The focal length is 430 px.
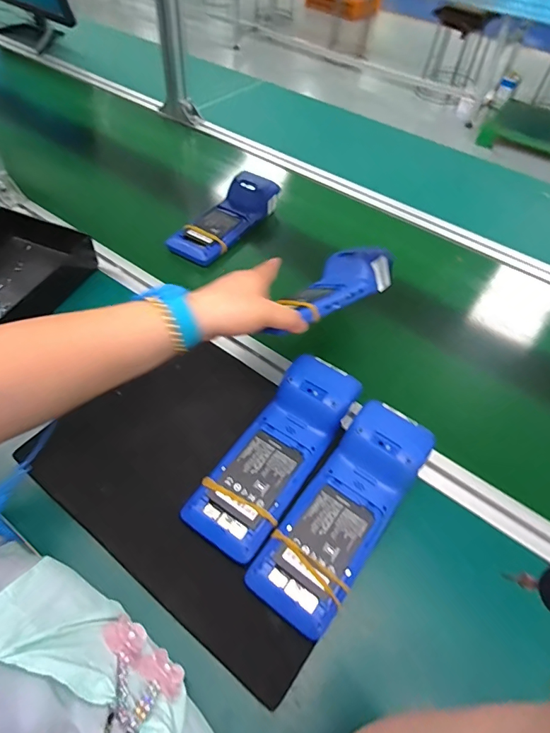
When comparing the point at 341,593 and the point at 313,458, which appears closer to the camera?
the point at 341,593

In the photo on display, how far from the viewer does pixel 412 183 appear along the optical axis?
1015 millimetres

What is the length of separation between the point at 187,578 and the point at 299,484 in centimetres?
13.3

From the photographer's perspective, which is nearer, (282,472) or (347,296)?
(282,472)

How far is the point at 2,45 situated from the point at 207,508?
5.036ft

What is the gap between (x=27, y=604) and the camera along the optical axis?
0.936 ft

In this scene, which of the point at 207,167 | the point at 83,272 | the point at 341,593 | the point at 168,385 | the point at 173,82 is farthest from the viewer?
the point at 207,167

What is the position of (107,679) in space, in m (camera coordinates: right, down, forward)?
(-0.109, 0.204, 0.282)

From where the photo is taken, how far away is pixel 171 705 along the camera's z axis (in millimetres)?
304

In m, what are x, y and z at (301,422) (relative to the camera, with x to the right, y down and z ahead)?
(0.029, 0.060, 0.466)

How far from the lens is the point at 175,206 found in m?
1.128

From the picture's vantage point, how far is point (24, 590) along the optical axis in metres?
0.295

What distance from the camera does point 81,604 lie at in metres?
0.318

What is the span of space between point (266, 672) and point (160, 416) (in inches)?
10.51

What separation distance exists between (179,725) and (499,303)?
649 millimetres

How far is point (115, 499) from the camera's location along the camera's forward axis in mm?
437

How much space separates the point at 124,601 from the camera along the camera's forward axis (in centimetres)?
37.5

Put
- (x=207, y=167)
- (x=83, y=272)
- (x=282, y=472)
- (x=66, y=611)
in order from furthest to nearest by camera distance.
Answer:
(x=207, y=167)
(x=83, y=272)
(x=282, y=472)
(x=66, y=611)

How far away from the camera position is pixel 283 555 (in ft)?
1.273

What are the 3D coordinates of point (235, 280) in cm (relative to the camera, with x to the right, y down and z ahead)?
(-4.0, -8.7, 44.0)

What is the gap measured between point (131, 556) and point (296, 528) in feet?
0.513

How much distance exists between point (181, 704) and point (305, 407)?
0.885 feet

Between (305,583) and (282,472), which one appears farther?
(282,472)
